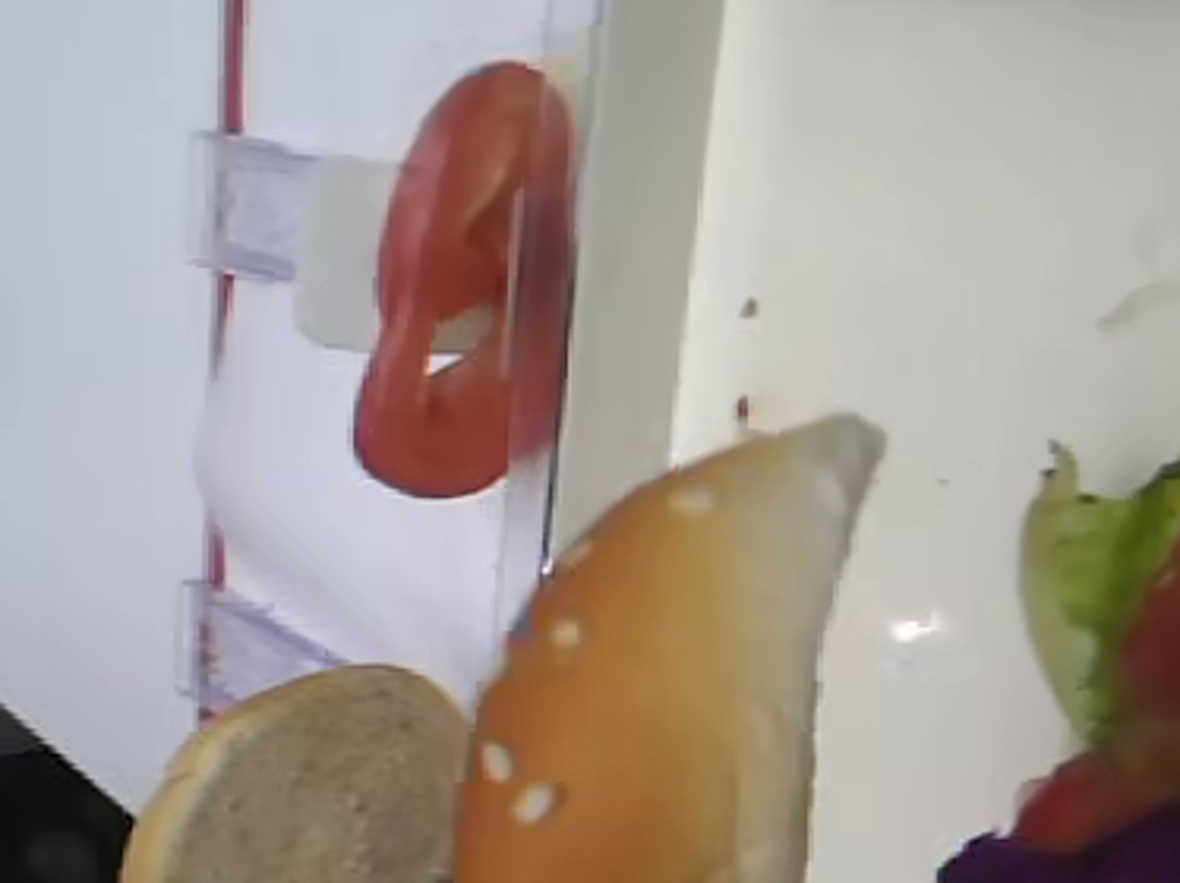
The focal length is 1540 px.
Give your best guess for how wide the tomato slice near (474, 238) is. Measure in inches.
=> About 1.5in.
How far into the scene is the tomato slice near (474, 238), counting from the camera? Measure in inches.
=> About 12.5in.
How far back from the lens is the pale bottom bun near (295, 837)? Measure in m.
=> About 0.340m.
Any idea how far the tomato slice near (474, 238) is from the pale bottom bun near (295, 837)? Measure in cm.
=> About 13.5cm.
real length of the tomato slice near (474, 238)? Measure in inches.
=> About 3.6in.
